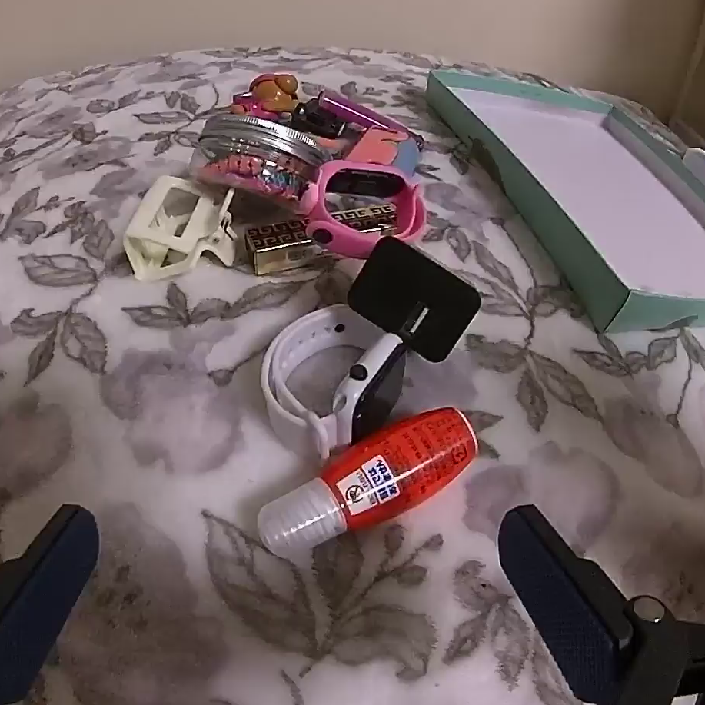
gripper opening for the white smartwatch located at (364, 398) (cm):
5.1
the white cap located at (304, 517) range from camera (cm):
13.5
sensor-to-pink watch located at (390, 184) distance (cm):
21.8
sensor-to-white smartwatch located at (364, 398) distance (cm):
14.7
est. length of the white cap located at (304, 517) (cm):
2.5
